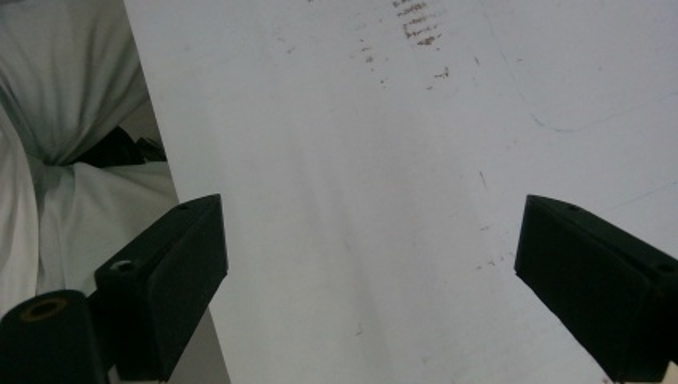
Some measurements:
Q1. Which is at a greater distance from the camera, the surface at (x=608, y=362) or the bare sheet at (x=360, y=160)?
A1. the bare sheet at (x=360, y=160)

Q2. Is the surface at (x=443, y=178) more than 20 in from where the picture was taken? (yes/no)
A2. no

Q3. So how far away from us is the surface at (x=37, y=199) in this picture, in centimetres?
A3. 38.6 cm

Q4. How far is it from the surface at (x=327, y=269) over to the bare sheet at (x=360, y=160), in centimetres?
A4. 9.1 cm

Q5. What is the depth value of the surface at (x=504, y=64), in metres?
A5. 0.307 m

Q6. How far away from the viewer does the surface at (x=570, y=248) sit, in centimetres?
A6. 7.8 cm

